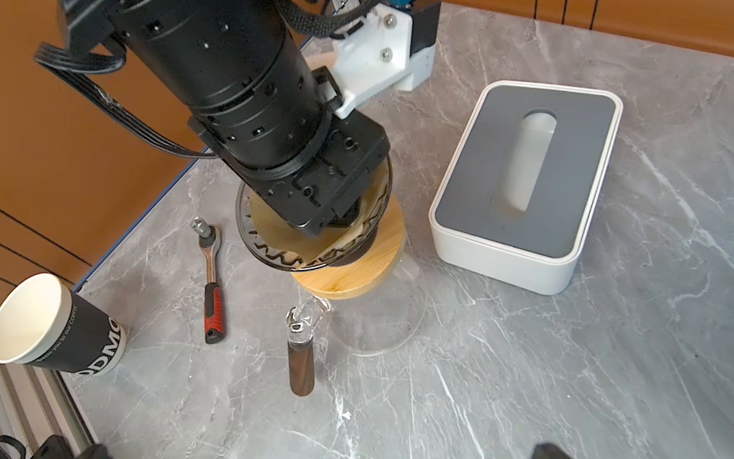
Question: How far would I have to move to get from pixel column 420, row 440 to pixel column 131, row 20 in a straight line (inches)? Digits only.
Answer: 13.5

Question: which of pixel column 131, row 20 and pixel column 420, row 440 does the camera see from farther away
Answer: pixel column 420, row 440

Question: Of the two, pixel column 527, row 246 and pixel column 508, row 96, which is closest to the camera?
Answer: pixel column 527, row 246

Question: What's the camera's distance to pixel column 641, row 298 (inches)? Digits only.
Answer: 14.4

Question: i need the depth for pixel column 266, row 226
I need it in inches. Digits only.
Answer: 10.1

